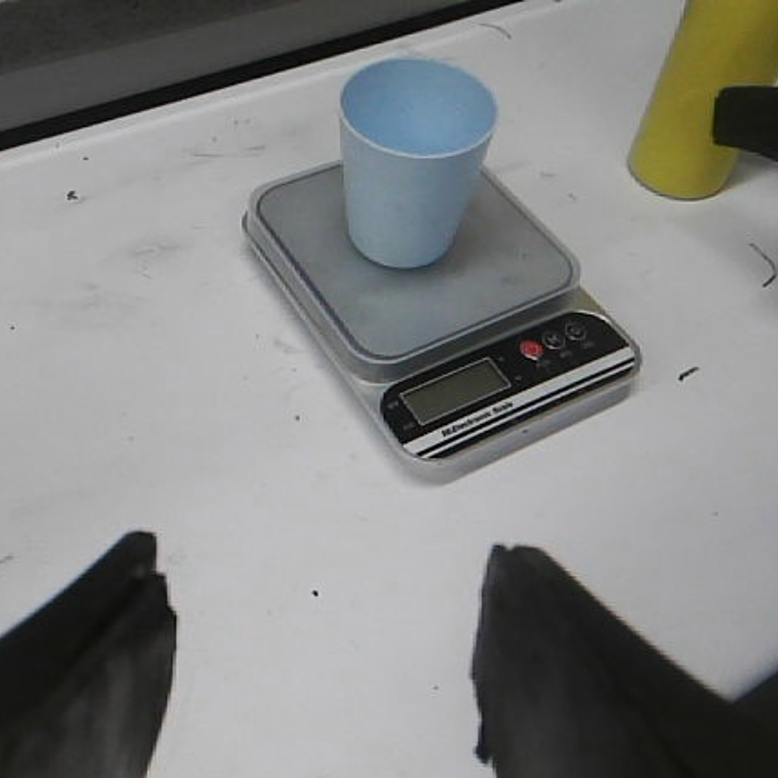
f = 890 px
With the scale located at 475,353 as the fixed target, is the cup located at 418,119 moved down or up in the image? down
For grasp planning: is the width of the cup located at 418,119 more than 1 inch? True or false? true
